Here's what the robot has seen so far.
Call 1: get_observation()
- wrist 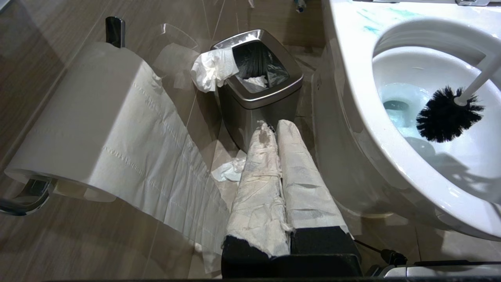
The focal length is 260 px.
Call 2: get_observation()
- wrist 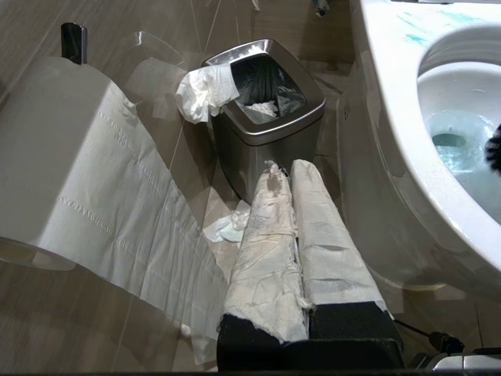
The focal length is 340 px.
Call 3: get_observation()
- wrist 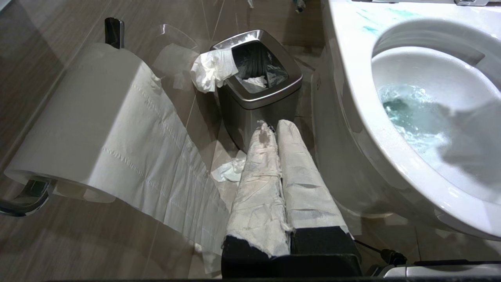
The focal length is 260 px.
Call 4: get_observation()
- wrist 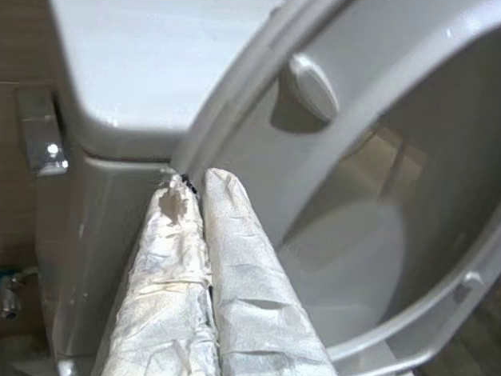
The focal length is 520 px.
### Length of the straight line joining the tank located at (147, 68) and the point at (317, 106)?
It's about 12.3 cm.

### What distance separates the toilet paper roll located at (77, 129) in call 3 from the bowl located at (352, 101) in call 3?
Looks like 37.7 cm.

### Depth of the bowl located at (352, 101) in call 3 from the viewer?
41.0 cm.

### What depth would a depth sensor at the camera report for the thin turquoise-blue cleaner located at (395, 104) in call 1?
It's 62.7 cm away.

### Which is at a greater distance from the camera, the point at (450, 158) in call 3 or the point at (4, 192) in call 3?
The point at (450, 158) in call 3.

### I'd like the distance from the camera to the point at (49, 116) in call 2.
Its depth is about 17.4 cm.

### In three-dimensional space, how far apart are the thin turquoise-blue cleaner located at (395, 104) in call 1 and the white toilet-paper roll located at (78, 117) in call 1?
Close to 66.7 cm.

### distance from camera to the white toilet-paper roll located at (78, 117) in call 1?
The depth is 16.0 cm.

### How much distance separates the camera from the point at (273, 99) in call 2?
Close to 72.7 cm.

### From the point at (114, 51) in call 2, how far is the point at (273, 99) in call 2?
The distance is about 42.1 cm.

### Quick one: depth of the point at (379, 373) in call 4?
54.5 cm or so.

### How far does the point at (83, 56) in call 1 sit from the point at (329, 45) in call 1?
Somewhere around 45.7 cm.

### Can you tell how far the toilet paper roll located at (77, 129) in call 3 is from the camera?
The camera is 15.8 cm from the toilet paper roll located at (77, 129) in call 3.

